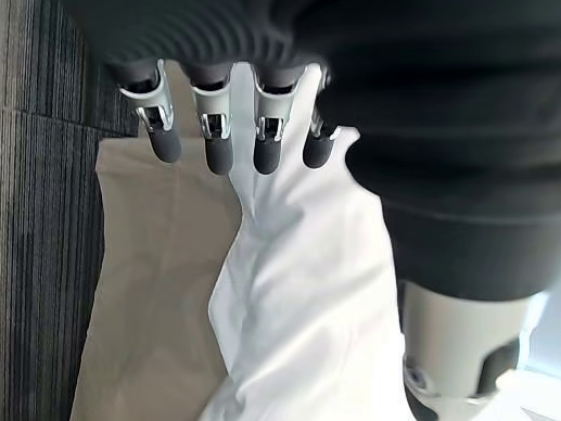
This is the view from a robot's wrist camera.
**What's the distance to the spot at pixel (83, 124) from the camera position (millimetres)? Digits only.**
623

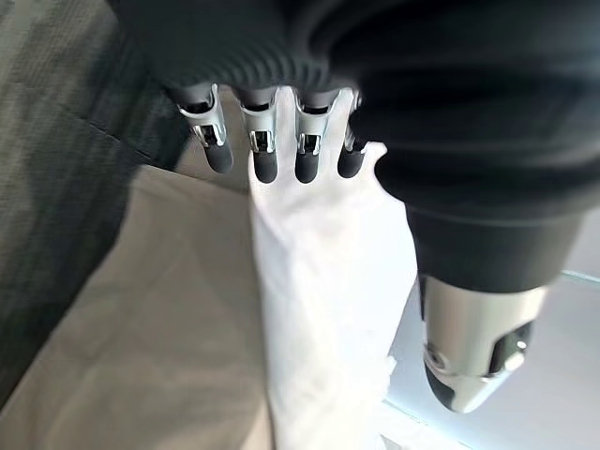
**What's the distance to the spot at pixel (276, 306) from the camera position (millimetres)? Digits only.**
354

